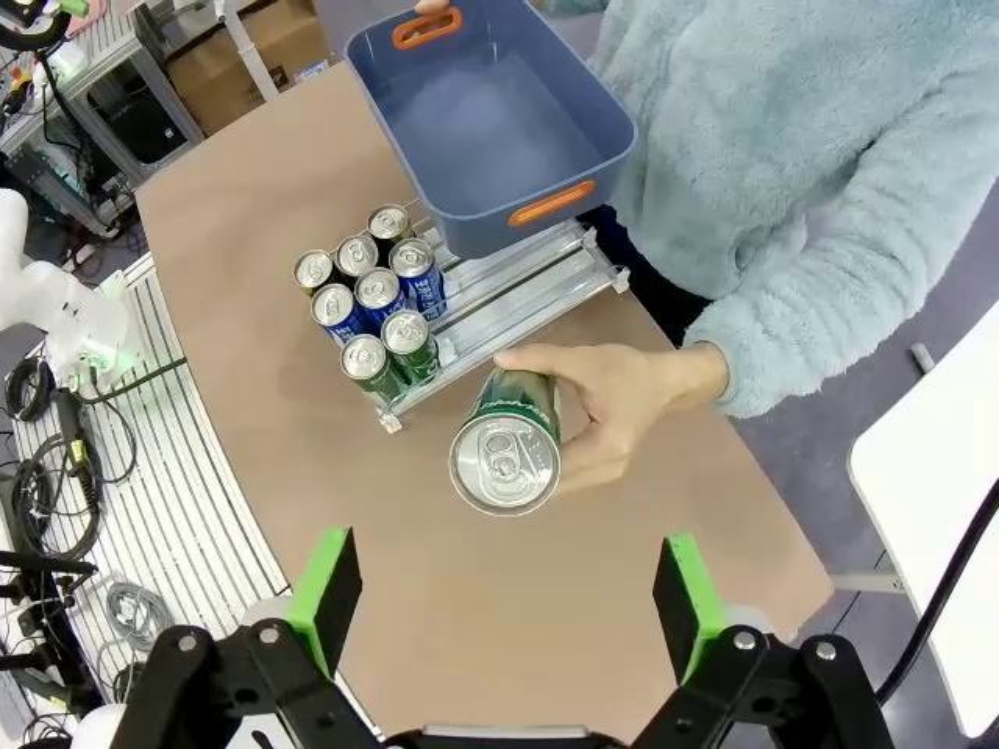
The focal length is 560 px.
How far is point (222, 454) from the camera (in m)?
0.857
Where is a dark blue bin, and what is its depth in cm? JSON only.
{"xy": [511, 139], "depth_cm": 54.5}
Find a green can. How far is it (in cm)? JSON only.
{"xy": [408, 339], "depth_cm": 59.9}
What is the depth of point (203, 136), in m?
1.759
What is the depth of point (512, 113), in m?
0.552
